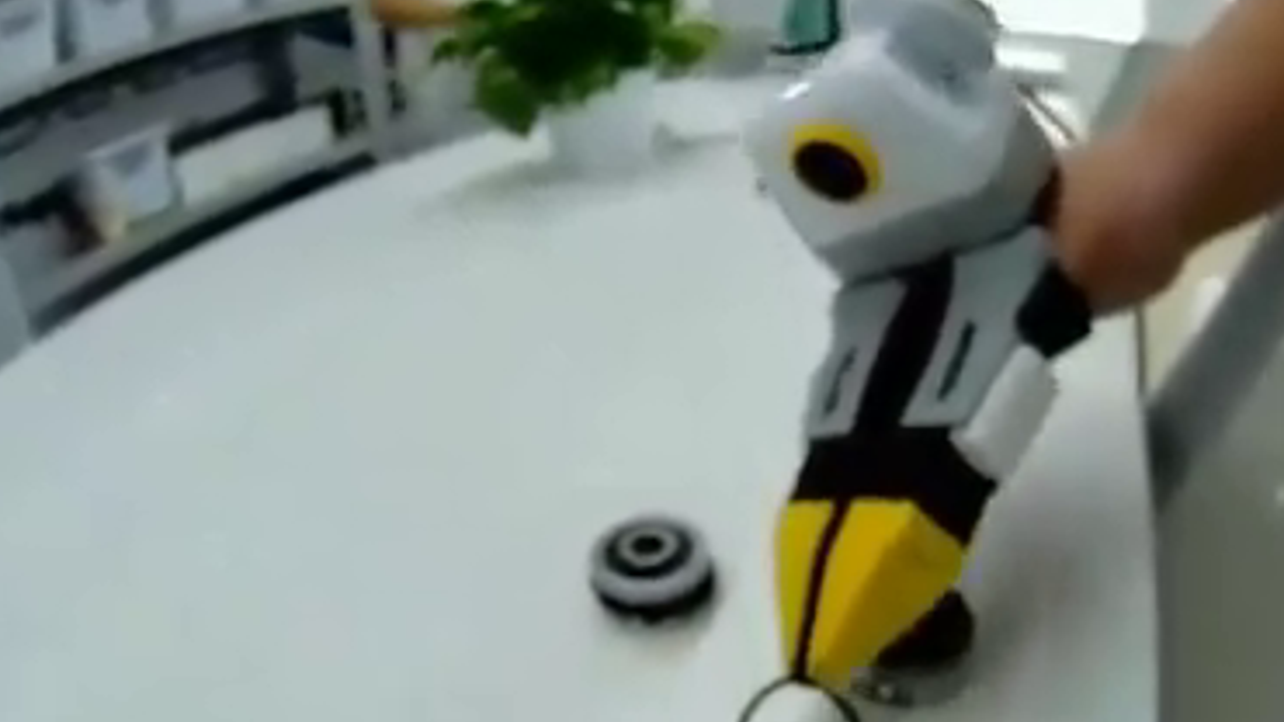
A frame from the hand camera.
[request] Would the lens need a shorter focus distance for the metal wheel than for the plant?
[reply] yes
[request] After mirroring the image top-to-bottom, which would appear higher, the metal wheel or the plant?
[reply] the metal wheel
